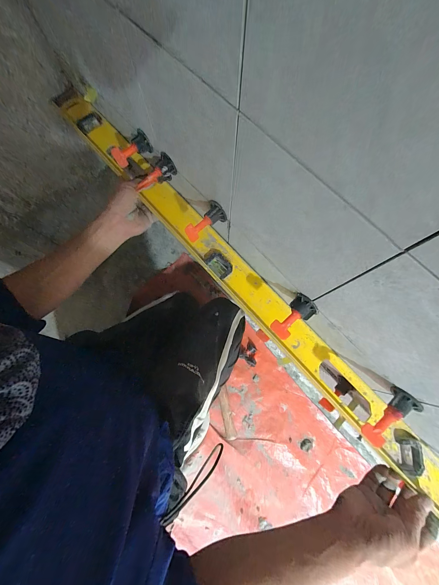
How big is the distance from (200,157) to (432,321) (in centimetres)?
26.1

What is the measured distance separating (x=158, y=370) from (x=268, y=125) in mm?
474

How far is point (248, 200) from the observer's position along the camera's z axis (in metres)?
0.246

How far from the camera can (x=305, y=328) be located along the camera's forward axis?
345mm

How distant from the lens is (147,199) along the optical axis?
39.8 cm

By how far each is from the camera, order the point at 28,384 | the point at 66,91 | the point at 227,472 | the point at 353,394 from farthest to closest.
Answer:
the point at 227,472 → the point at 66,91 → the point at 353,394 → the point at 28,384

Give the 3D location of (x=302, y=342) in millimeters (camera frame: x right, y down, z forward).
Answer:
(125, 76, 345)

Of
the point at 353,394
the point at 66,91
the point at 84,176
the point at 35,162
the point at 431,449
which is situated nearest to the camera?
the point at 431,449

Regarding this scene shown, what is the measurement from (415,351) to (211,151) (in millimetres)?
263

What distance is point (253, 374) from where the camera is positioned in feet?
2.508

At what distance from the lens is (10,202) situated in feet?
1.705

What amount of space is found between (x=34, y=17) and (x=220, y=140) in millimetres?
434

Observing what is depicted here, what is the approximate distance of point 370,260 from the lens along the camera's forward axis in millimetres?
167

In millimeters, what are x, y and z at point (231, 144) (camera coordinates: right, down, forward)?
(11, -128, 199)

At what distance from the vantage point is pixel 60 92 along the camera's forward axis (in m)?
0.430

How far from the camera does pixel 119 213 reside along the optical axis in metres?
0.356

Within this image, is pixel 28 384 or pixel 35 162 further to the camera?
pixel 35 162

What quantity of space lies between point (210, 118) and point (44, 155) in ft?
1.662

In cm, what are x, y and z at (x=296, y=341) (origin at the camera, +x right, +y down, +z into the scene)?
(11.5, 7.4, 34.5)

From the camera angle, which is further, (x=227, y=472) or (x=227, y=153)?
(x=227, y=472)

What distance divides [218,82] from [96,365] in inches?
19.61

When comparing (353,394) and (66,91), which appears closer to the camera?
(353,394)

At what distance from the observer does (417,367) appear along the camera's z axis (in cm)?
21.1
